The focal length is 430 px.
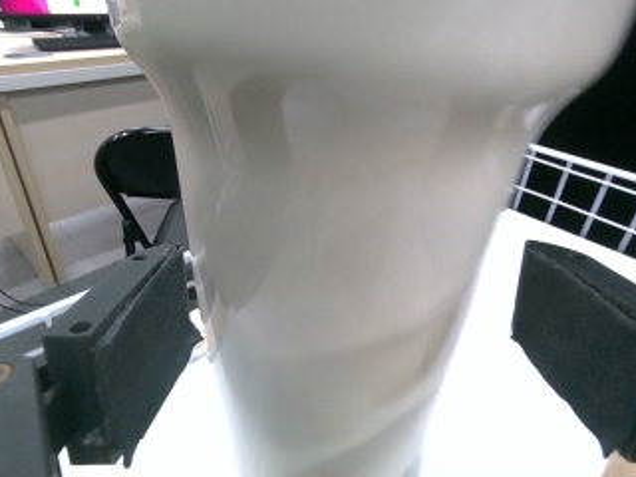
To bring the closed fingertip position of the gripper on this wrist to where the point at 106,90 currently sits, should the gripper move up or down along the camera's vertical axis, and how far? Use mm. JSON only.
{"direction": "up", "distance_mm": 500}

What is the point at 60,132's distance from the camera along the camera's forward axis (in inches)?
53.07

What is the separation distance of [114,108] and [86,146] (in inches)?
6.31

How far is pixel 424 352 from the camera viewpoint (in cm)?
12.1

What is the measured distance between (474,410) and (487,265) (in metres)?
0.122

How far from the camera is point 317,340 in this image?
0.108 m

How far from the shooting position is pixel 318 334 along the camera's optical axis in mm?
107

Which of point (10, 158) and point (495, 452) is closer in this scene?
point (495, 452)

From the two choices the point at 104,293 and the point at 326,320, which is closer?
the point at 104,293

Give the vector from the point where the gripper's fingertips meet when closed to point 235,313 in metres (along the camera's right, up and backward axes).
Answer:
(-0.029, -0.013, 0.002)

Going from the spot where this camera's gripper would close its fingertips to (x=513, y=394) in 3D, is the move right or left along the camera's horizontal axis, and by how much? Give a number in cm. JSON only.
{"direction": "right", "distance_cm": 8.1}

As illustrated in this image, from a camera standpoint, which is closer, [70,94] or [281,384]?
[281,384]

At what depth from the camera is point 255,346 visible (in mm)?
114

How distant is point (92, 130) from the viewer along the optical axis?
1.427 meters

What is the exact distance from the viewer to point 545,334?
0.087 metres

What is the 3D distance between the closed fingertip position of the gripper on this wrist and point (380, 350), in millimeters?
24

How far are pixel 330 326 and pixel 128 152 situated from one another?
30.41 inches

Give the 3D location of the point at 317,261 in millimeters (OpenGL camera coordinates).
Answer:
(0, -5, -97)

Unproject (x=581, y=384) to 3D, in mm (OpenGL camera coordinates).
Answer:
(47, -26, -77)

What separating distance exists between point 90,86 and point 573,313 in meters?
1.584

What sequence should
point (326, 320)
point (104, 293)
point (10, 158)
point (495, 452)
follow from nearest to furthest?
point (104, 293) → point (326, 320) → point (495, 452) → point (10, 158)

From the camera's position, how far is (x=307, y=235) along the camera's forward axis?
0.094 m

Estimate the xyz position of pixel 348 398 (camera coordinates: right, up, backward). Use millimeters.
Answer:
(8, -44, -120)

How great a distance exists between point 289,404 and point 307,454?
2.1 centimetres

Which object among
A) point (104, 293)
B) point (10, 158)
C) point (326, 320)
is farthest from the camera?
point (10, 158)

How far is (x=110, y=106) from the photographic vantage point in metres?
1.445

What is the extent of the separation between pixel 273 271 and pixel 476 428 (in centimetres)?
13.3
